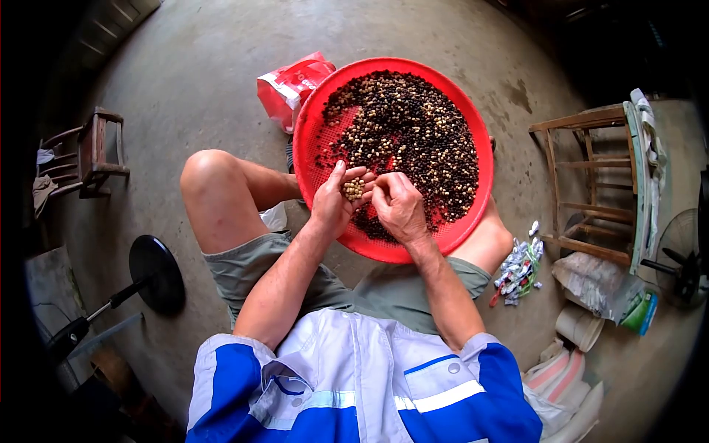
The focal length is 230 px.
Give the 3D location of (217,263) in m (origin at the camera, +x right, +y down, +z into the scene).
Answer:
(-0.230, 0.058, 0.282)

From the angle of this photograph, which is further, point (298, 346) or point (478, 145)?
point (478, 145)

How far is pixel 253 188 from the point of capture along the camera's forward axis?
1.196 ft

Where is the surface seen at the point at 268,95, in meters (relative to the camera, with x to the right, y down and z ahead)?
(-0.308, -0.390, 0.553)

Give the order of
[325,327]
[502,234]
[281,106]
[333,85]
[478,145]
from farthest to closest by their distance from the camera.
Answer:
1. [281,106]
2. [478,145]
3. [502,234]
4. [333,85]
5. [325,327]

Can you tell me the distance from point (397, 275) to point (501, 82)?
983mm

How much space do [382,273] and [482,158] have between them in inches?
14.88

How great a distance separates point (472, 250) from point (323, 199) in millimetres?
332

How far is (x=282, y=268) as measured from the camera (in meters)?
0.326

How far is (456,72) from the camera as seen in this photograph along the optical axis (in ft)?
2.449

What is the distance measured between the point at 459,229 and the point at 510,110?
76.1 centimetres

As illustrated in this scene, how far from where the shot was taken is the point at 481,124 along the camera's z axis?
469 mm

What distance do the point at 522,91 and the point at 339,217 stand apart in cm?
111.9

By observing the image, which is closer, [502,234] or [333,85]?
[333,85]

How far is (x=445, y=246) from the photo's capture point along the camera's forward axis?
0.484 meters

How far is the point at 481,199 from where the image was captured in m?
0.503

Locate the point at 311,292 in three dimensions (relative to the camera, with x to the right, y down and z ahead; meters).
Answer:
(-0.116, 0.133, 0.425)

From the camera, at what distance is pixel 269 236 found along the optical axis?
364 millimetres

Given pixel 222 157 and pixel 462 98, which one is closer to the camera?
pixel 222 157

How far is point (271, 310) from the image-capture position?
29.4 cm

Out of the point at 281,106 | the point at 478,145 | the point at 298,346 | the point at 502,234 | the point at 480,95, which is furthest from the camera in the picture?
the point at 480,95

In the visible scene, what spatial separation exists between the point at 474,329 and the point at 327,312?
0.240 meters

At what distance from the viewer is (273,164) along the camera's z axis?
0.669 metres
